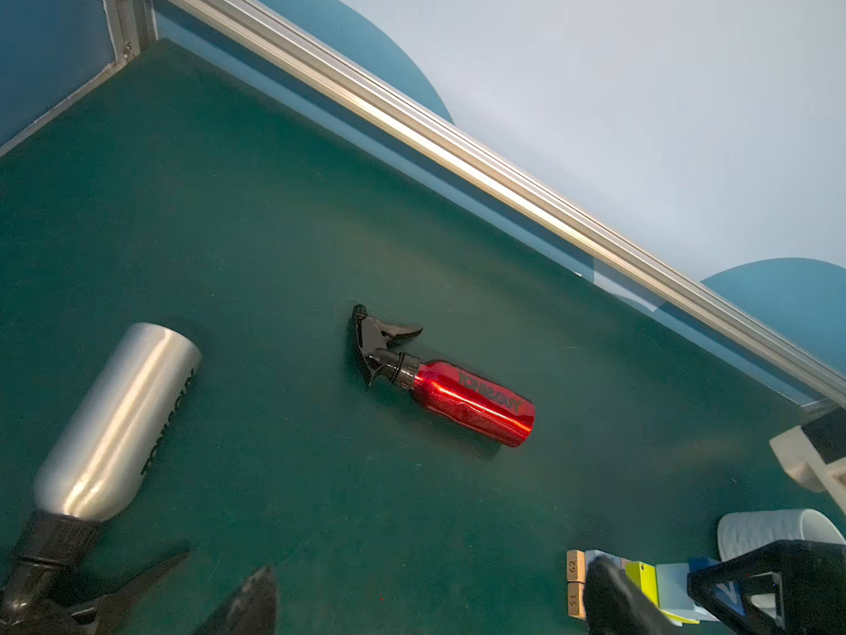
how much to nudge the hand left or right for the silver cylinder at pixel x=90, y=477
Give it in cm. Round it. -> left 18 centimetres
Could you estimate how far the silver cylinder at pixel x=90, y=477 is from the camera? Give it in cm. Round it. -> 21 centimetres
